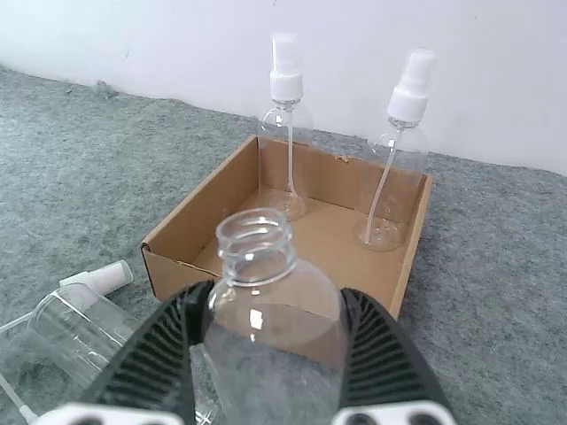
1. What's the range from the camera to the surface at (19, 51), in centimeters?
53.8
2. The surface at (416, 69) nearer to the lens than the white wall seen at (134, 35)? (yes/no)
Yes.
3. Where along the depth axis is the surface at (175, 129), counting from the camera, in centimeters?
44.7
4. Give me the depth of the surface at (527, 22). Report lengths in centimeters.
33.4
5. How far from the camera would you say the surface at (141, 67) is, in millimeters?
488
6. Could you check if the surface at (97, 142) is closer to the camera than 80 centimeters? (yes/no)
Yes.
